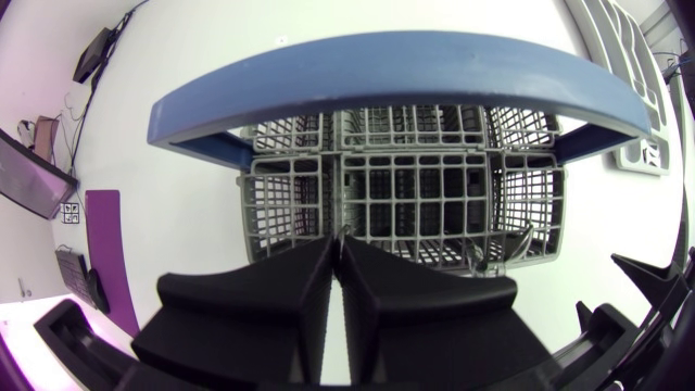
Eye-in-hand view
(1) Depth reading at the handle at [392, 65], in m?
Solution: about 0.043 meters
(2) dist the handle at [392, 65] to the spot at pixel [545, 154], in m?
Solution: about 0.141 meters
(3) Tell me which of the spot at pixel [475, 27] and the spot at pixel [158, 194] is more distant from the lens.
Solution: the spot at pixel [158, 194]
